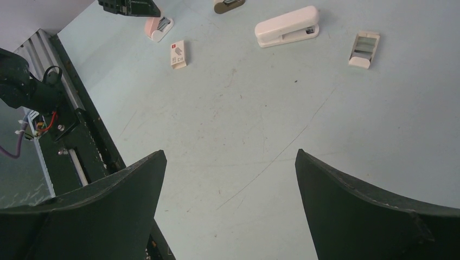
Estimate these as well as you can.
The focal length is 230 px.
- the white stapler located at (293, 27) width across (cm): 5
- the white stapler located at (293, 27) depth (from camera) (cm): 38
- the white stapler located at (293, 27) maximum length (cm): 10
